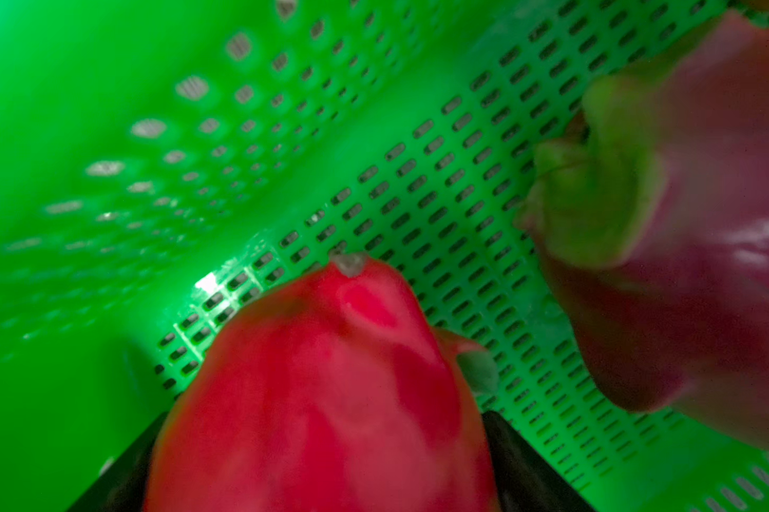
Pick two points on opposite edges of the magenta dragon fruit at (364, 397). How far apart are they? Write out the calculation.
True size ≈ 6.3 cm
Endpoints: (181, 397), (473, 397)
Size in the image = 473 - 181 = 292 px
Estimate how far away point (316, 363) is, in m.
0.066
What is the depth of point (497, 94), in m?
0.115
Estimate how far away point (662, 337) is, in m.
0.069
